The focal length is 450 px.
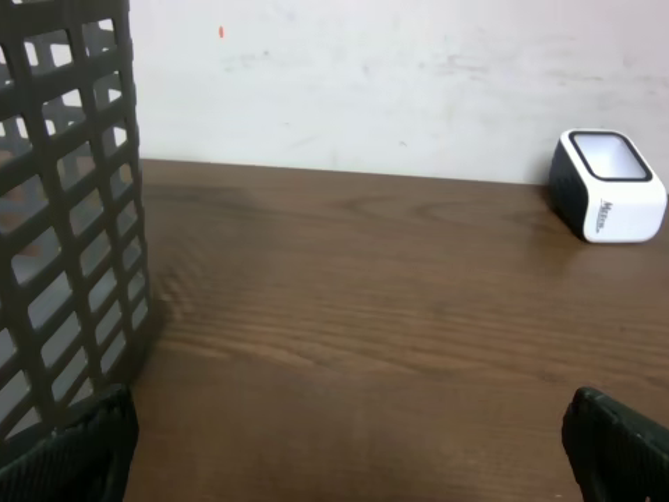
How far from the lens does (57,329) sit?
0.209 m

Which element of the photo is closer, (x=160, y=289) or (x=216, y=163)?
(x=160, y=289)

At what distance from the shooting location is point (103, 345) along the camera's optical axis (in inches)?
9.64

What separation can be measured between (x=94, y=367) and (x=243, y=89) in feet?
1.421

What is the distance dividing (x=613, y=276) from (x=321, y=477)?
13.50 inches

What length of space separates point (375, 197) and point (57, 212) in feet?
1.332

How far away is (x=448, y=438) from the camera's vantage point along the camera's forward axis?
0.274 meters

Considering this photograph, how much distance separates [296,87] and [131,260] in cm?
37.9

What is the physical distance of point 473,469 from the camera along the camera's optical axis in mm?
257

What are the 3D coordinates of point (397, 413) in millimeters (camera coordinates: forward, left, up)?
(289, -41, -104)

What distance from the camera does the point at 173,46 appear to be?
558 millimetres

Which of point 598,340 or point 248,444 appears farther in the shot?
point 598,340

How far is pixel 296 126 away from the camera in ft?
1.961

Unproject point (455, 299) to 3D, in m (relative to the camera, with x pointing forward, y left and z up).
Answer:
(0.388, -0.104, -0.041)

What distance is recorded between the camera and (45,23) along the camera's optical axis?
0.497 ft

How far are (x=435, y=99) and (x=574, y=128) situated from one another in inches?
7.05

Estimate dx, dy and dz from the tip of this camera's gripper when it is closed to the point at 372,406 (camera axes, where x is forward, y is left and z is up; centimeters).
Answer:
(19.7, -2.3, -6.7)

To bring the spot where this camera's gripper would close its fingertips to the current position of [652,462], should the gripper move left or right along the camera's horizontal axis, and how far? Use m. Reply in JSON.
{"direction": "right", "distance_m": 0.047}

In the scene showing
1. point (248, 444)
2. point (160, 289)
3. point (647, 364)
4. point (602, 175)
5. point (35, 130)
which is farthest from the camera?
point (602, 175)

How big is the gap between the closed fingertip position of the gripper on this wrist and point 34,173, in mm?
139

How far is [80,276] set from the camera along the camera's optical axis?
0.207 metres

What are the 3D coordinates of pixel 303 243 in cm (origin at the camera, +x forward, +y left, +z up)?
(45.6, 3.1, 0.8)

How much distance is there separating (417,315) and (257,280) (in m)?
0.142

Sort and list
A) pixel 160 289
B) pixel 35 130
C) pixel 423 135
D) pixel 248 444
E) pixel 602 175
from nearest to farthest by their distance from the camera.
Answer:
pixel 35 130
pixel 248 444
pixel 160 289
pixel 602 175
pixel 423 135

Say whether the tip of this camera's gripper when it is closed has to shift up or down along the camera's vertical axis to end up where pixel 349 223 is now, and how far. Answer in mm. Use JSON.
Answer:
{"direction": "up", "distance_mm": 63}

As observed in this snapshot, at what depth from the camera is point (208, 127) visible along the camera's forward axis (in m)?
0.608

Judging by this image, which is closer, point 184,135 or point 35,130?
point 35,130
